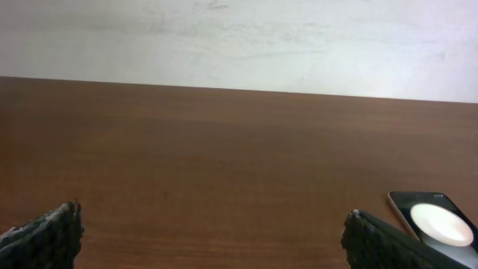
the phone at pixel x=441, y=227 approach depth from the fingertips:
15.1 centimetres
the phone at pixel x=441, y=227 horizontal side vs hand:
right
